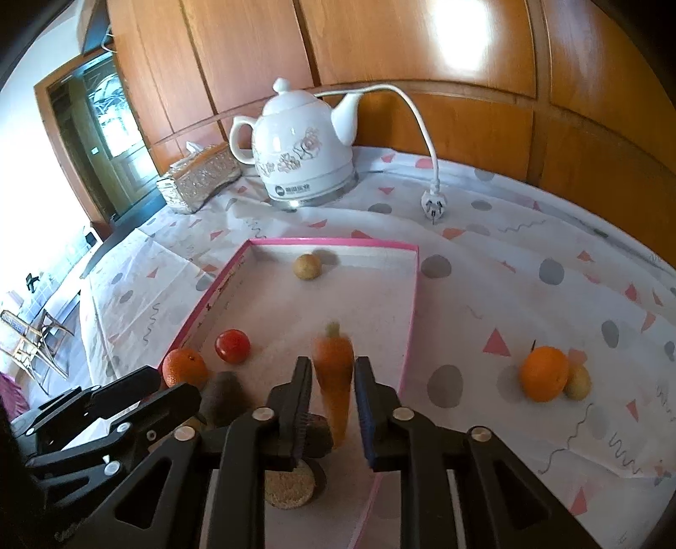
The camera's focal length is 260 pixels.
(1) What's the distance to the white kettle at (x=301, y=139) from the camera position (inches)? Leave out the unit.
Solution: 11.6
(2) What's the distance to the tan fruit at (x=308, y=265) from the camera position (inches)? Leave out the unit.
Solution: 9.5
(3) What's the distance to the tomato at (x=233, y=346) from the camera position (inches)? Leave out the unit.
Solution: 7.6
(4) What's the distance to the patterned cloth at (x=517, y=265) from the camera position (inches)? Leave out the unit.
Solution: 8.5
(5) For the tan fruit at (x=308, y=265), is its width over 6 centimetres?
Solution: no
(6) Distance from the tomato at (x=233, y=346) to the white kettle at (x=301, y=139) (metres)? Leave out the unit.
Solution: 0.266
